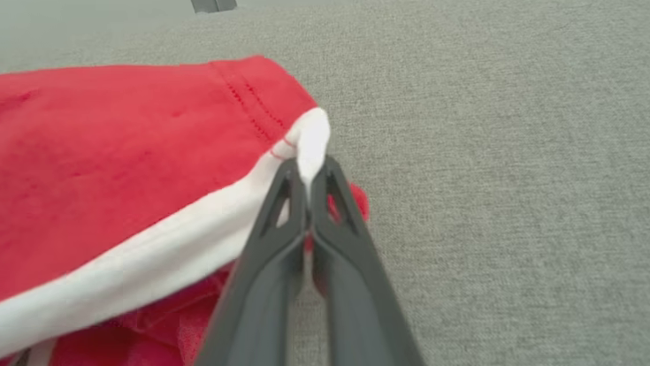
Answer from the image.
true distance the spot at (462, 176) to the spot at (389, 122) = 4.7cm
true distance the spot at (34, 191) to the spot at (466, 223) = 15.3cm
true distance the spot at (457, 160) to the spot at (93, 15) = 70.7cm
which farther the spot at (34, 191) vs the spot at (462, 176) = The spot at (462, 176)
the spot at (389, 122) range from camera = 22.0cm
